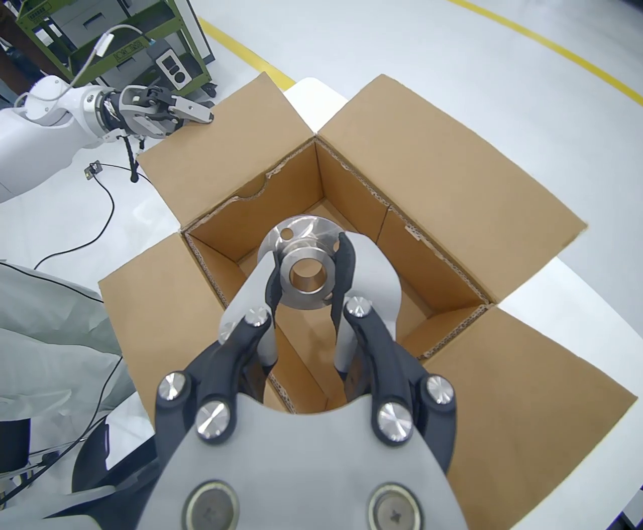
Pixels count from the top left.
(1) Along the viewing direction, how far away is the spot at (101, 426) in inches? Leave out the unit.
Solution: 25.3
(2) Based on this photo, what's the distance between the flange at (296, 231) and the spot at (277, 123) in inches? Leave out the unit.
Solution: 11.3
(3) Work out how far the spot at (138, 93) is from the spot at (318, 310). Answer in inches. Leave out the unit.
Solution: 16.3
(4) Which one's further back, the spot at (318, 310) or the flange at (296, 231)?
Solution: spot at (318, 310)
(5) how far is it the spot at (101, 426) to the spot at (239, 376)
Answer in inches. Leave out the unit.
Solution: 37.0
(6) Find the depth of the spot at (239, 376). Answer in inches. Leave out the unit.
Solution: 2.7
